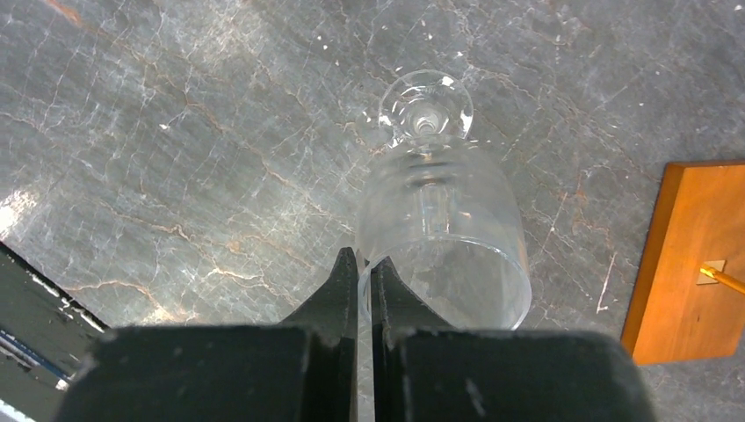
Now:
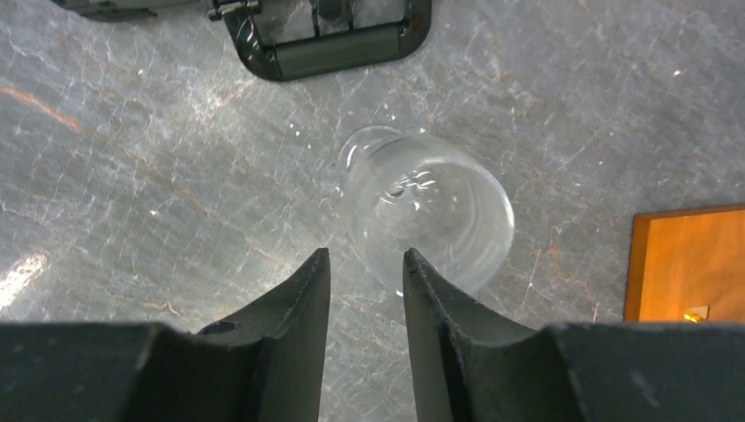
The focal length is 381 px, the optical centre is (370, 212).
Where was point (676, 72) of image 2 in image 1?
[738, 7]
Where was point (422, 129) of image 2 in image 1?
[459, 53]
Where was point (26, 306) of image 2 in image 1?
[26, 221]
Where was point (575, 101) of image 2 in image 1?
[624, 33]
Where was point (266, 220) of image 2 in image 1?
[286, 142]
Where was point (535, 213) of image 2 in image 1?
[566, 154]
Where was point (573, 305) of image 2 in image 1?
[591, 253]
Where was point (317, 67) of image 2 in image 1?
out of view
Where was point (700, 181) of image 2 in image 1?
[739, 131]
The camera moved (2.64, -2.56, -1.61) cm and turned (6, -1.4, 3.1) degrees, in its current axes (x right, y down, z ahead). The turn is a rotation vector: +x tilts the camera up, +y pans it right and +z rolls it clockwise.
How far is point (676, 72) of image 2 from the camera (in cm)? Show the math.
In image 1: (738, 7)
Lens distortion: small
Corrected for the turn = (738, 7) rotated by (-6, 1.4, -3.1) degrees = (726, 33)
Shift in x = 726 − 676 = 50 px
Pixels from centre = 726 − 370 = 356 px
Depth = (focal length × move right − pixels from centre × move ahead) ÷ shift = (381 × 2.64 − 356 × (-1.61)) ÷ 50 = (1005.84 − (-573.16)) ÷ 50 = 1579 ÷ 50 = 31.6 cm
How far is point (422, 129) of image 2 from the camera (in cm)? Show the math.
In image 1: (459, 53)
Lens distortion: small
Corrected for the turn = (459, 53) rotated by (-6, 1.4, -3.1) degrees = (458, 93)
Shift in x = 458 − 422 = 36 px
Pixels from centre = 458 − 370 = 88 px
Depth = (focal length × move right − pixels from centre × move ahead) ÷ shift = (381 × 2.64 − 88 × (-1.61)) ÷ 36 = (1005.84 − (-141.68)) ÷ 36 = 1147.52 ÷ 36 = 31.9 cm
